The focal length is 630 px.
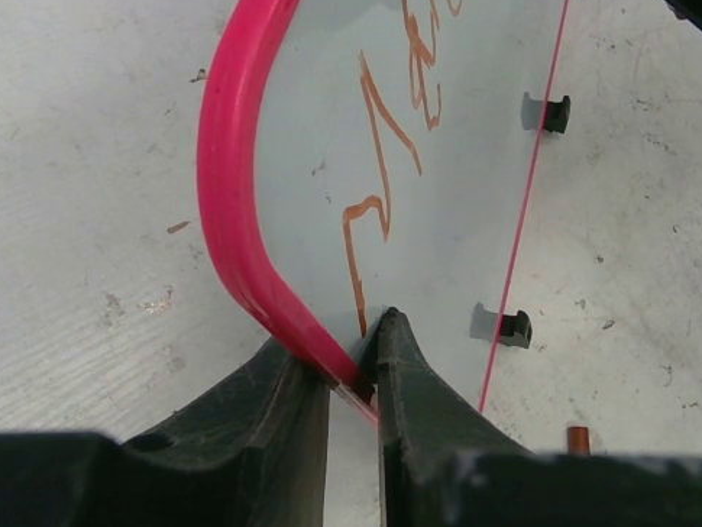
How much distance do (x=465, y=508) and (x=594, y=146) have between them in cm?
45.6

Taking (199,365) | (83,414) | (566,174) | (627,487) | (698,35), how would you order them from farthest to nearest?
(698,35)
(566,174)
(199,365)
(83,414)
(627,487)

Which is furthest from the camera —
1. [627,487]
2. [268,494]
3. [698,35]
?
[698,35]

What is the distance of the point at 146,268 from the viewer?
324 mm

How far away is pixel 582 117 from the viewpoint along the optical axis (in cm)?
44.8

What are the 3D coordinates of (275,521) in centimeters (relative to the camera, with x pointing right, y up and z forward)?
(-0.9, -3.0, 7.4)

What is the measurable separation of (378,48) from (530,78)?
1.160 feet

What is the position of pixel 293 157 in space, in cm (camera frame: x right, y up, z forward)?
(-0.9, 1.6, 9.6)

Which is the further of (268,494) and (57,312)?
(57,312)

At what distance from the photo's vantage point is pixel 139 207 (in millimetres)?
331

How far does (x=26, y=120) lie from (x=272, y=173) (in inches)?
11.29

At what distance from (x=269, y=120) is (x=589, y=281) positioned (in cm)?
36.7

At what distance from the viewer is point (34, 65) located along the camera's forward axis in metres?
0.33

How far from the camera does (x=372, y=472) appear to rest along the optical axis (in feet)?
1.09

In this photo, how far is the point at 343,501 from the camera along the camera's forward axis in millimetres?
324

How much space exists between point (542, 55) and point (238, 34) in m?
0.42

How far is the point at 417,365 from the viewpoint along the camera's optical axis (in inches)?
4.19

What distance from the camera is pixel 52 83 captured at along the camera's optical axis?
333 millimetres

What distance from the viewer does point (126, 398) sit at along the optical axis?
1.000ft

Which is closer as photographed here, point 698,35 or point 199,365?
point 199,365

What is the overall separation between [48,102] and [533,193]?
0.30m

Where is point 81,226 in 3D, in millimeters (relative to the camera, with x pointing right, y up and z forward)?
(-136, 19, 319)

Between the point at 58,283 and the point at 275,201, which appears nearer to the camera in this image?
the point at 275,201
